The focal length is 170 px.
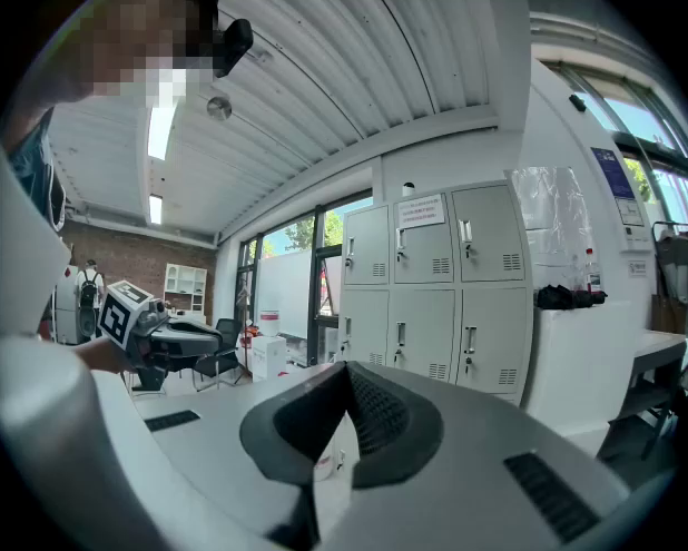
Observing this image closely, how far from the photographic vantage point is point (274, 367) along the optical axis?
5.372ft

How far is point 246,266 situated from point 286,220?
58.10 inches

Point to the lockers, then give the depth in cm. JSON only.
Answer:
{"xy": [436, 295], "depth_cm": 67.1}

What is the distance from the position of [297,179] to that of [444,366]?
2461 millimetres

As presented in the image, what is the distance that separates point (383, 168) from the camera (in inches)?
58.56

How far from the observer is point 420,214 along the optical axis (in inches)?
29.98

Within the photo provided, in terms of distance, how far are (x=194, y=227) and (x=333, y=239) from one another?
12.729 ft

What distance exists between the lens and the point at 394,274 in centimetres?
79.8

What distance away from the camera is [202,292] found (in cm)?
351.8

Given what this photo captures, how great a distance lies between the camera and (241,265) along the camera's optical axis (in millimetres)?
3596

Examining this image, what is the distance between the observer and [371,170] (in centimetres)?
160.6

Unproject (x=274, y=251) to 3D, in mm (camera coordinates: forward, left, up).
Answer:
(2955, 1279, 452)

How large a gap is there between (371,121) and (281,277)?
2.419 m

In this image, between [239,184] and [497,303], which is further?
[239,184]

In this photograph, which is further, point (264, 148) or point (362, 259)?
point (264, 148)

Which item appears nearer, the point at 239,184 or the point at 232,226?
the point at 239,184

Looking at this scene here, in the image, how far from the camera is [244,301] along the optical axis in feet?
9.782

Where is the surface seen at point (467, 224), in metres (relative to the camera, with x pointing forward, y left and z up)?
(0.630, -0.542, 0.228)
